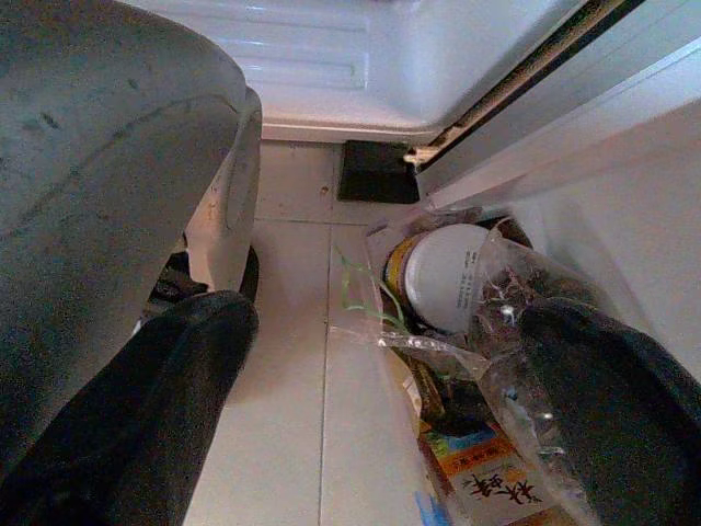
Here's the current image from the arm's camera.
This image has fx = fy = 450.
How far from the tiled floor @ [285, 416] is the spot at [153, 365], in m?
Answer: ~0.527 m
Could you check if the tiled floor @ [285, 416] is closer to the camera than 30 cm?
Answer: Nope
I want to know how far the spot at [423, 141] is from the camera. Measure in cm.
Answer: ~43.5 cm
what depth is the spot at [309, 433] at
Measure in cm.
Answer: ~55.8 cm
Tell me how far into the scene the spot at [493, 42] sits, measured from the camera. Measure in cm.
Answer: ~27.1 cm
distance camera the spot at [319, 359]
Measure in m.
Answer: ~0.574 m
